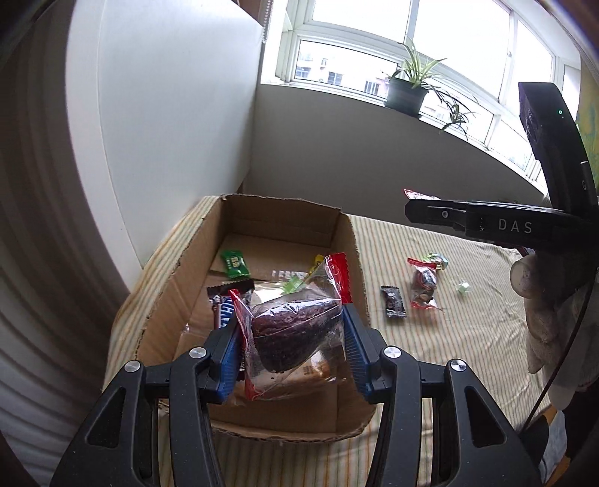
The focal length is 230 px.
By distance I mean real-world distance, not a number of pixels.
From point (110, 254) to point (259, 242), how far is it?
19.4 cm

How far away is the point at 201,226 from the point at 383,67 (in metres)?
1.550

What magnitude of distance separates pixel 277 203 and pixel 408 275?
0.216 m

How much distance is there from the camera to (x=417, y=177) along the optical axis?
75.1cm

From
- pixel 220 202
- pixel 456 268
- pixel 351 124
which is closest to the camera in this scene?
pixel 220 202

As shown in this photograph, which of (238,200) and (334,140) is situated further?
(334,140)

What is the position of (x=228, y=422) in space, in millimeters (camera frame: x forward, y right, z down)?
(145, -55, 143)

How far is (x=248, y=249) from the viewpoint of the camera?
11.79 inches

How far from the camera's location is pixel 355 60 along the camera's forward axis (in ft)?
3.453

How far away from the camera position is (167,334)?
0.167m

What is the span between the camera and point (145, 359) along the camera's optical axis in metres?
0.129

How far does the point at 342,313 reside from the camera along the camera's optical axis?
10.7 cm

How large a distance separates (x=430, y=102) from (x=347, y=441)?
177.2cm

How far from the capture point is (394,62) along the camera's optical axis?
1011mm

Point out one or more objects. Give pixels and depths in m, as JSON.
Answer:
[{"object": "red-edged bag", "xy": [423, 285], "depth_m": 0.267}, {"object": "green-blue jelly cup", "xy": [436, 260], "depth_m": 0.322}, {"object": "dark cake", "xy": [292, 333], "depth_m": 0.097}, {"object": "open cardboard box", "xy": [165, 300], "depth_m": 0.167}, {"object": "potted plant", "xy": [406, 94], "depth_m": 0.570}, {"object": "dark small packet", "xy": [393, 302], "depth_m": 0.264}]

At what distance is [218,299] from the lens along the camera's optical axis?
0.582ft

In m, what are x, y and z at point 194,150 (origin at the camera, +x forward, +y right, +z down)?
(0.329, -0.166, -0.161)

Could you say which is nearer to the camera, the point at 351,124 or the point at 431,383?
the point at 431,383
